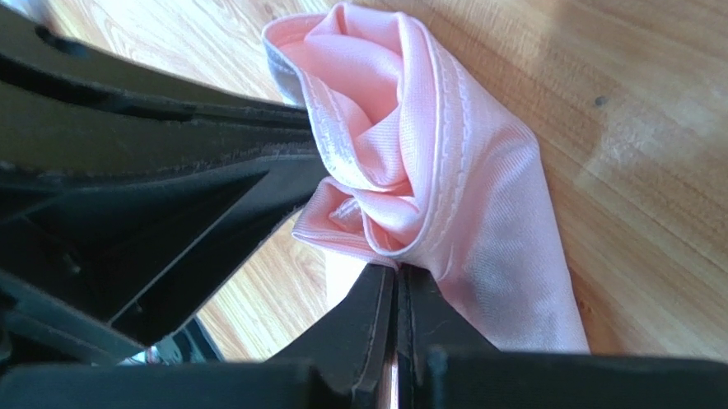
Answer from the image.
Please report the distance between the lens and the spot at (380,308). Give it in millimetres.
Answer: roughly 102 millimetres
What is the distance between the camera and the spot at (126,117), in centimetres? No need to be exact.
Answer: roughly 10 centimetres
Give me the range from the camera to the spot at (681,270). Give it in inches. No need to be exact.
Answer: roughly 4 inches
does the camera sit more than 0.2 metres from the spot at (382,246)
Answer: no
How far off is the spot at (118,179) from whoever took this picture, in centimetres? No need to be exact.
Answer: roughly 9 centimetres
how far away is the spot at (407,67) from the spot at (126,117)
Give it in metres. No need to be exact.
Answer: roughly 0.06 metres
